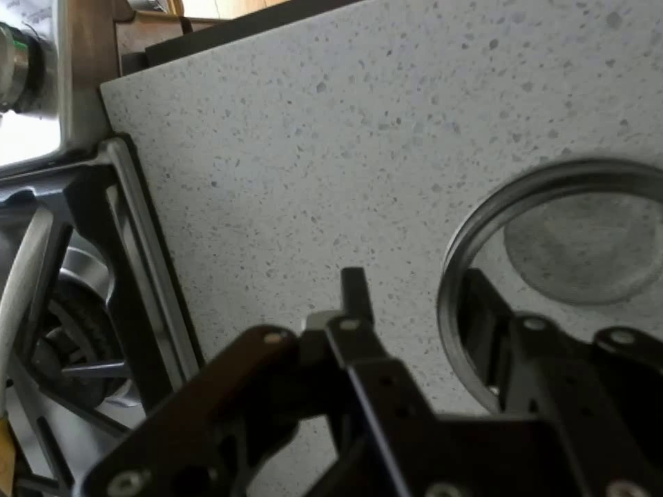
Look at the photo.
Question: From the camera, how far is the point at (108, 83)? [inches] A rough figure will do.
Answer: About 12 in from the camera.

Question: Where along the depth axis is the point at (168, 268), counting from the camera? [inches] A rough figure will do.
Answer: Depth: 13 in.

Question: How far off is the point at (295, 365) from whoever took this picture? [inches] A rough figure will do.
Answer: Maybe 5 in.

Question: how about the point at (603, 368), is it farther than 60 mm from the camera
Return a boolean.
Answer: true

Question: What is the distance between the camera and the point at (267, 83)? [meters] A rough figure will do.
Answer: That's 0.25 m.

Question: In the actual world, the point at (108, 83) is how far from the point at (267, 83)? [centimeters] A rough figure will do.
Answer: Roughly 11 cm in a straight line.

